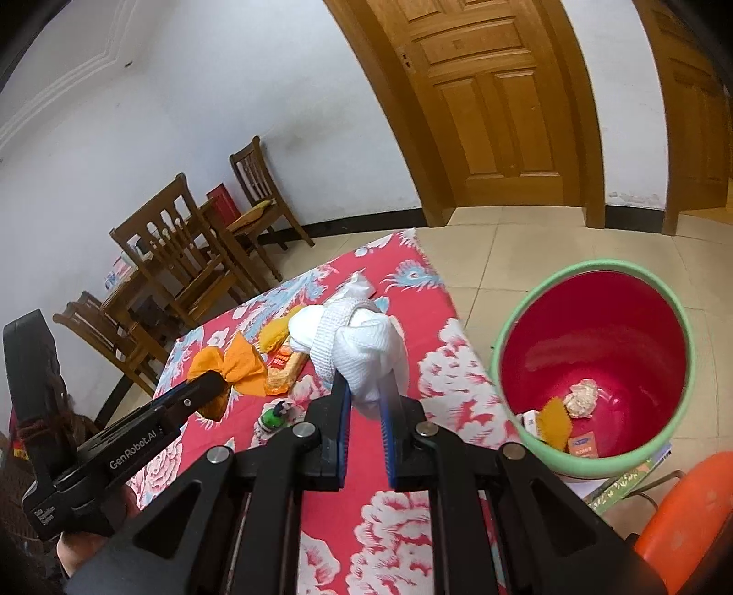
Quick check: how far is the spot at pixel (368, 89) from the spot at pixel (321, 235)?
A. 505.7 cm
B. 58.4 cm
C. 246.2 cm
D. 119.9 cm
D
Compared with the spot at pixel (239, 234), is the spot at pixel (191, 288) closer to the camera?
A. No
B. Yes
B
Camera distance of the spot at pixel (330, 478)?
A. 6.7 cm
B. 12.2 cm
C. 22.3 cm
A
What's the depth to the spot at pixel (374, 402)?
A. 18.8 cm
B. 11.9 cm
B
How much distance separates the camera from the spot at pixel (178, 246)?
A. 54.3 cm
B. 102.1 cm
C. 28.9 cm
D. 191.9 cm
B
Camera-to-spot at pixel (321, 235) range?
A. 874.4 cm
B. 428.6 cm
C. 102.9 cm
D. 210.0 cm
D
